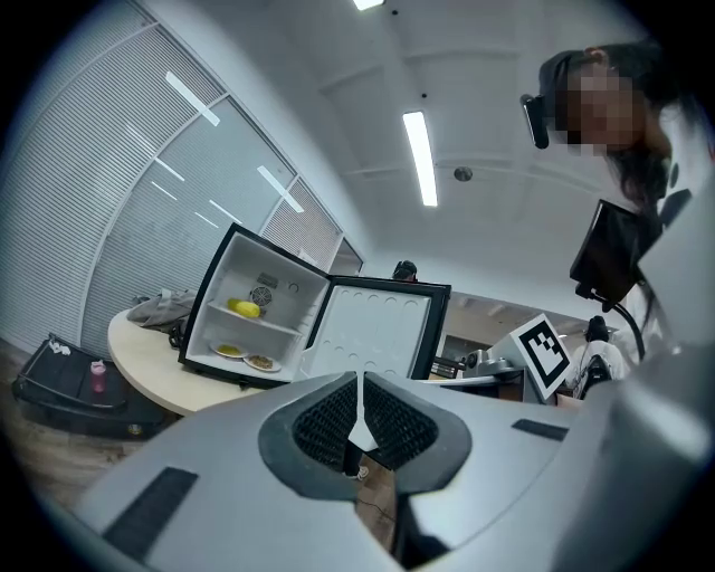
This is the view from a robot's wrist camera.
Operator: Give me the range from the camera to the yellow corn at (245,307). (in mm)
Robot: 488 millimeters
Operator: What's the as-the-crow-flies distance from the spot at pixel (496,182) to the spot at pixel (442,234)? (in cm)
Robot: 128.4 centimeters
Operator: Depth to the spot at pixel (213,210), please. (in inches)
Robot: 40.9 inches
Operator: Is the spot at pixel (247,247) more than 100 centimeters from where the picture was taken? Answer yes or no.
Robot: no
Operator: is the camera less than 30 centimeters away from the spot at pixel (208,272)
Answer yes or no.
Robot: no
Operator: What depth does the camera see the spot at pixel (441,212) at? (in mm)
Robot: 2659 millimeters
